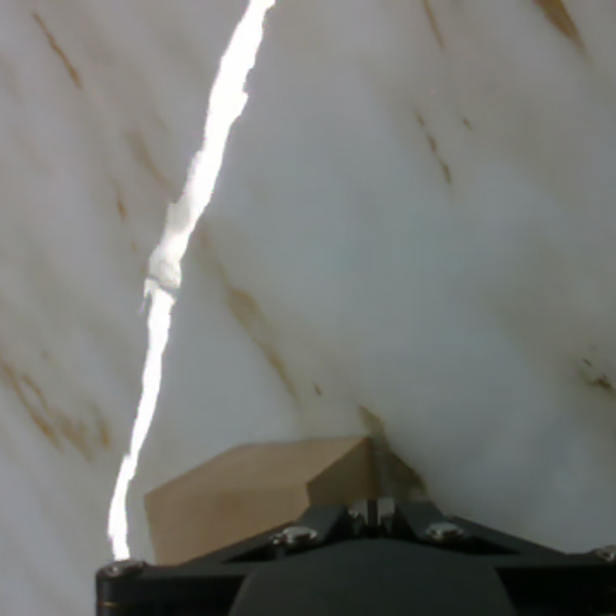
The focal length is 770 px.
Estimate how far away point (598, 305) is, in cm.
26.6
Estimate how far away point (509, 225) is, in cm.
27.3
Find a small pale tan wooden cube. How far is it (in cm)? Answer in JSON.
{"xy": [254, 486], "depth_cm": 23.4}
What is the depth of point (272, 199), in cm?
29.9
